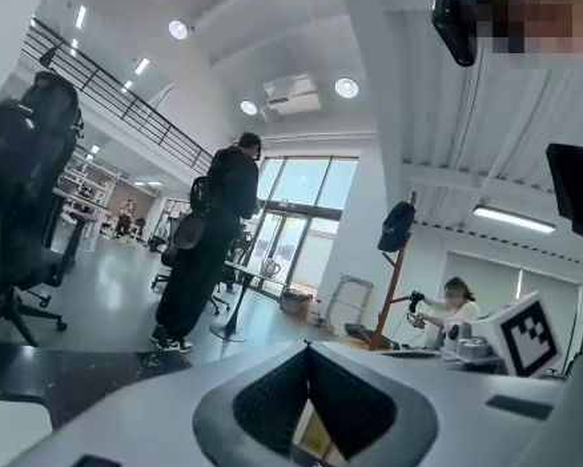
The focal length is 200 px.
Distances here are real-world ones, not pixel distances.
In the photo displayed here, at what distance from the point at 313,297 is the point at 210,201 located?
12.010ft

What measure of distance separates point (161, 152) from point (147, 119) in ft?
4.262

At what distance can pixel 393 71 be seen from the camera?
46.44 inches

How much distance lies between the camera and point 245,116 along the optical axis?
20.935ft

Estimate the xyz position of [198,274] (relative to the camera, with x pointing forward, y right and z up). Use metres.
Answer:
(1.332, -0.649, -0.284)

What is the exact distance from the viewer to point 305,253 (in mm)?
5126

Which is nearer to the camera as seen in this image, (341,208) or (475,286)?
(475,286)

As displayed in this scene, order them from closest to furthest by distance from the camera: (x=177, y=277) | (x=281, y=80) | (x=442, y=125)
(x=177, y=277)
(x=442, y=125)
(x=281, y=80)

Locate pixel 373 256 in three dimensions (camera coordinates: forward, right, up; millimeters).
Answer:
(4033, 1734, -478)

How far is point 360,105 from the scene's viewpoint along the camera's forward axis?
4.409 metres

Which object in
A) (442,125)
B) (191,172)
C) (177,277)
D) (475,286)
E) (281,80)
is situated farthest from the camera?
(191,172)

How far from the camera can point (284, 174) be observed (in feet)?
20.412

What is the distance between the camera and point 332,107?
4861 millimetres

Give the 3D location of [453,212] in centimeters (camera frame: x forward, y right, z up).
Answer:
(276.4, 268.6, 38.1)

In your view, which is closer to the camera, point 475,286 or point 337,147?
point 475,286

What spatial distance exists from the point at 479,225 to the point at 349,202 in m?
2.821

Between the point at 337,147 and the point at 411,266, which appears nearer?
the point at 411,266

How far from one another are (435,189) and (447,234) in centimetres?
153.7

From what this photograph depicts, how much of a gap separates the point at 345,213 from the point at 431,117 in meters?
3.191

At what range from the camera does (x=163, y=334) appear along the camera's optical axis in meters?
1.186

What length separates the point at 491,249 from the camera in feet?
9.365

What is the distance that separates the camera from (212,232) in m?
1.358

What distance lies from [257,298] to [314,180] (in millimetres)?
3534
